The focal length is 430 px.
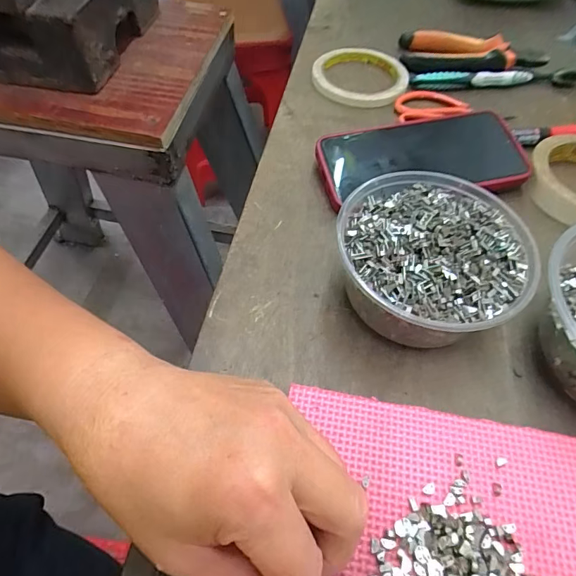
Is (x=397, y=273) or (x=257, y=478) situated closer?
(x=257, y=478)

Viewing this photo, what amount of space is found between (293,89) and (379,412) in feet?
1.099

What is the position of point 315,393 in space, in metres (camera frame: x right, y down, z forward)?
(0.016, 0.059, 0.243)

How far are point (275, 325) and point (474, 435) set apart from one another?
13.2 cm

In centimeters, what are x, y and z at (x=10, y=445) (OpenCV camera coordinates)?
(-57.5, 32.6, 89.2)

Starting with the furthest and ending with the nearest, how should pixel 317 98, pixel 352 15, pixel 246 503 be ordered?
pixel 352 15 > pixel 317 98 > pixel 246 503

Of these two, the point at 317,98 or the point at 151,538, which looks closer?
the point at 151,538

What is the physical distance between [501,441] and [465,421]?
0.020 metres

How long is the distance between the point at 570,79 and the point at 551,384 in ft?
1.173

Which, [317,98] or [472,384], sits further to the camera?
[317,98]

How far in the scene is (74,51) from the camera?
0.432 m

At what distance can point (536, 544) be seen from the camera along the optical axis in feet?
0.667

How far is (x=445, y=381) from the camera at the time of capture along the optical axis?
0.266 meters

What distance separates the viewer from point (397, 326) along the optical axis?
9.75 inches

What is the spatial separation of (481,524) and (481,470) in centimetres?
2.7

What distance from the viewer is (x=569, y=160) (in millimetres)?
385

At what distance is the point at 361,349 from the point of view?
0.908 ft

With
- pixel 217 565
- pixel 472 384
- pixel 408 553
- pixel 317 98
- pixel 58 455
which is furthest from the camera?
pixel 58 455

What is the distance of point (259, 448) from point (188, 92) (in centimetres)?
45.4

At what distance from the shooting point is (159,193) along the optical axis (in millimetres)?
509

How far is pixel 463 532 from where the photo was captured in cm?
19.9

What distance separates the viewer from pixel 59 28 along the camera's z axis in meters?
0.416

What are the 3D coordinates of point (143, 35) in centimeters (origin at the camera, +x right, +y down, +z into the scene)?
(-18.3, -31.9, 54.4)
